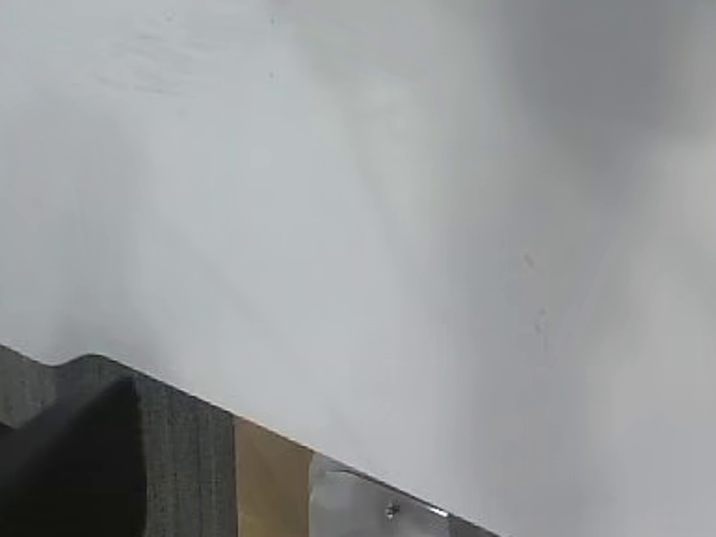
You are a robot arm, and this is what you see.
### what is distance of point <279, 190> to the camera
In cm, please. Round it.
43 cm.

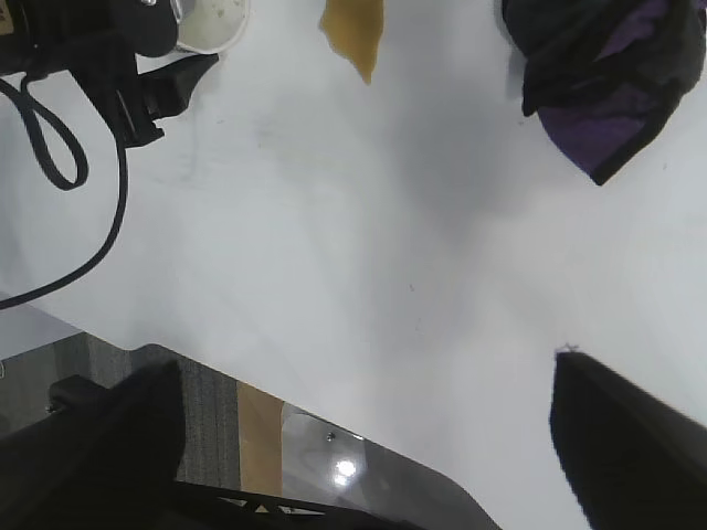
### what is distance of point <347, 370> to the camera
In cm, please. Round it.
40 cm.

